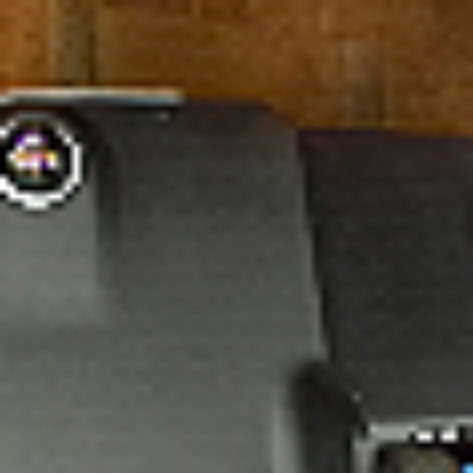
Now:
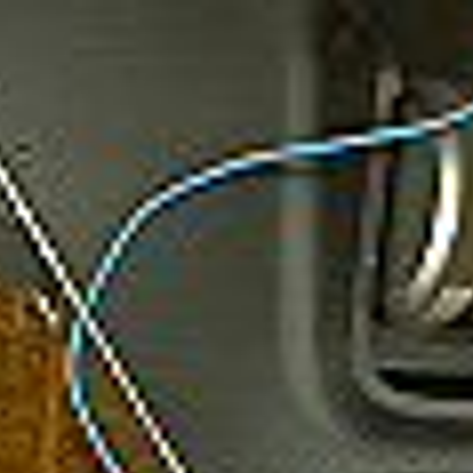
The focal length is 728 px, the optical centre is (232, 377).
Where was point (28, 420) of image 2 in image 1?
out of view
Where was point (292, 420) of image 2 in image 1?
out of view
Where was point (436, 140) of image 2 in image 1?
out of view
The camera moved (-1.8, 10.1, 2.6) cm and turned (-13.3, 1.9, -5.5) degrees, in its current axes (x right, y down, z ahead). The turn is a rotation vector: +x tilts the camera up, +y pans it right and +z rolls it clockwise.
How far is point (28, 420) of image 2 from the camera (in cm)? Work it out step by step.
Match in image 1: out of view, so can't triangulate
Estimated depth: about 70.8 cm
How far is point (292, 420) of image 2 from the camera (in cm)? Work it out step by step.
Match in image 1: out of view, so can't triangulate
Estimated depth: about 42.6 cm
